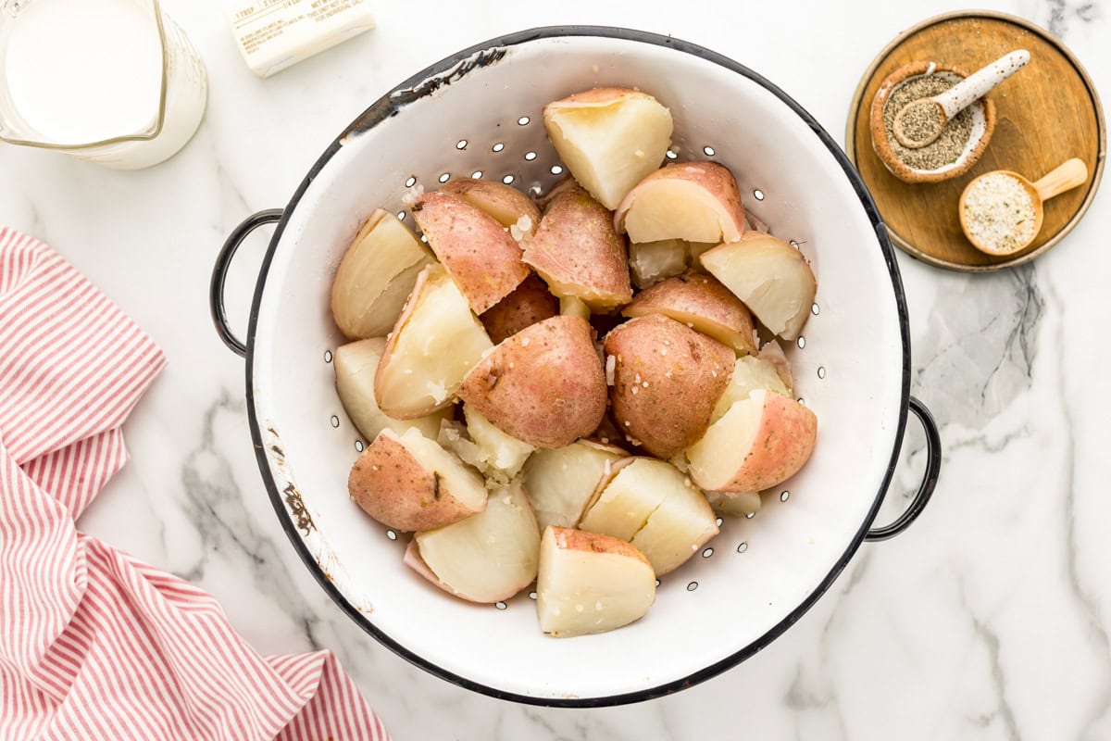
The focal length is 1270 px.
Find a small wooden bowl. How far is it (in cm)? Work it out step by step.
Location: (885, 143)
Edge pixels: (874, 96), (979, 156)
Span in the image = sqrt((979 - 874)**2 + (156 - 96)**2) = 121 px
Actual span ~ 6.0 cm
Depth = focal length * actual span / span in the image = 1270 * 6.0 / 121 = 63.0 cm
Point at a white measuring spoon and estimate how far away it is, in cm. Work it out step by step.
Location: (952, 101)
Edge pixels: (895, 138), (1028, 51)
Span in the image = sqrt((1028 - 895)**2 + (138 - 51)**2) = 159 px
Actual span ~ 7.8 cm
Depth = focal length * actual span / span in the image = 1270 * 7.8 / 159 = 62.3 cm
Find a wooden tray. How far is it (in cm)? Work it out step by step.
Location: (1017, 144)
Edge pixels: (899, 245), (1059, 41)
Span in the image = sqrt((1059 - 899)**2 + (245 - 41)**2) = 259 px
Actual span ~ 13.1 cm
Depth = focal length * actual span / span in the image = 1270 * 13.1 / 259 = 64.2 cm
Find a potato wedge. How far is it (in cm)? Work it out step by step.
Location: (429, 349)
Edge pixels: (402, 418), (454, 282)
Span in the image = sqrt((454 - 402)**2 + (418 - 282)**2) = 146 px
Actual span ~ 6.2 cm
Depth = focal length * actual span / span in the image = 1270 * 6.2 / 146 = 53.9 cm
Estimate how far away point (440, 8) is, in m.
0.634
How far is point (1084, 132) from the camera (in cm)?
64.0
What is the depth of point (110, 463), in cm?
64.5
